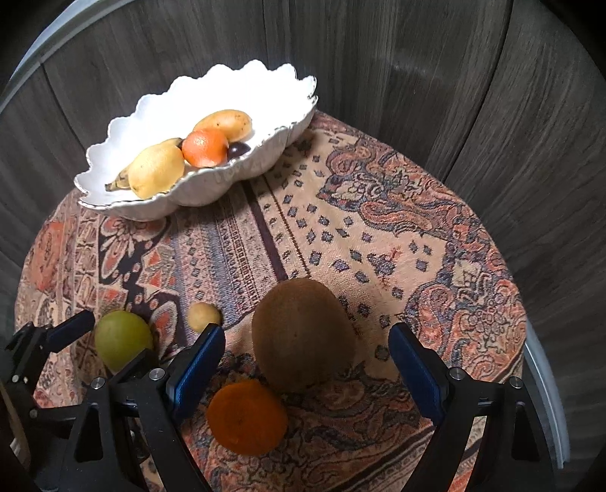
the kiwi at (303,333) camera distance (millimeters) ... 104
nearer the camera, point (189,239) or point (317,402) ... point (317,402)
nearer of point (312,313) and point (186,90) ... point (312,313)
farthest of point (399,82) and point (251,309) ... point (399,82)
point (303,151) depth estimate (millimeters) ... 227
